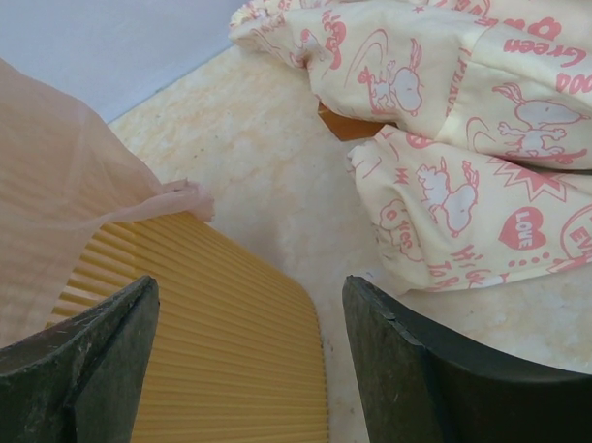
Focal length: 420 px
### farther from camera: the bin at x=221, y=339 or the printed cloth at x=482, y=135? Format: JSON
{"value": "printed cloth"}

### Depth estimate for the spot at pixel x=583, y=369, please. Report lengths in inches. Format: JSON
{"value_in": 9.7}

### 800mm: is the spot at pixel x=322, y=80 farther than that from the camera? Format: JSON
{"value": false}

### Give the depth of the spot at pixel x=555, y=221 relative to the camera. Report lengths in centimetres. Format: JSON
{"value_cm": 23.8}

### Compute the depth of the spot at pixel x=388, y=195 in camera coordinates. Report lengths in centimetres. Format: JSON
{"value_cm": 26.1}

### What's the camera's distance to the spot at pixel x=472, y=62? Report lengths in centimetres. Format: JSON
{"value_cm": 23.7}

